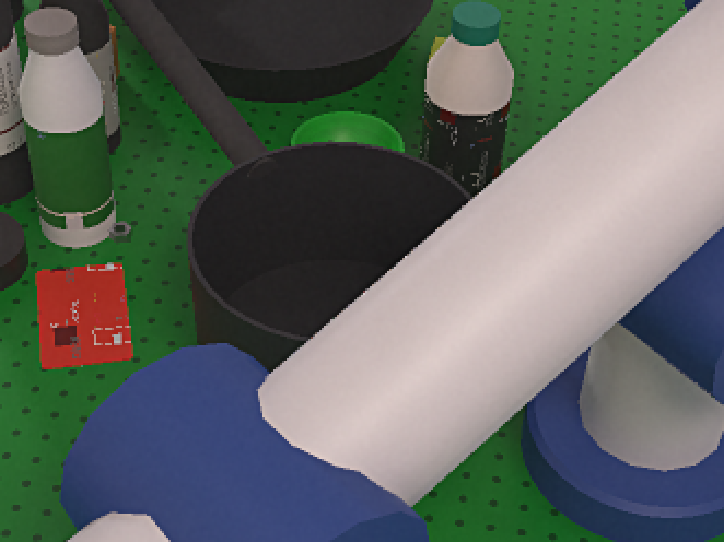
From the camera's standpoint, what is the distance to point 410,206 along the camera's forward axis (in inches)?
34.32

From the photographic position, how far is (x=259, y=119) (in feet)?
3.375

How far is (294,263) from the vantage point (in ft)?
2.993

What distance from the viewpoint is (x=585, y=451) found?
0.766 metres

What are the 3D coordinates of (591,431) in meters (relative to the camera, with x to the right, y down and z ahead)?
(0.126, 0.088, 0.772)

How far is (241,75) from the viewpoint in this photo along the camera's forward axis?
3.304ft

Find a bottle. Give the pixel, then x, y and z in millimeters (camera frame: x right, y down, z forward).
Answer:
(66, 132), at (-177, -83, 859)

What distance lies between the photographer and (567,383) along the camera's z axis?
803 mm

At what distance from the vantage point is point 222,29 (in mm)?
1102

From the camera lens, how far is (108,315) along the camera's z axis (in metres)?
0.876

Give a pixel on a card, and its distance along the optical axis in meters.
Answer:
(84, 315), 0.876 meters
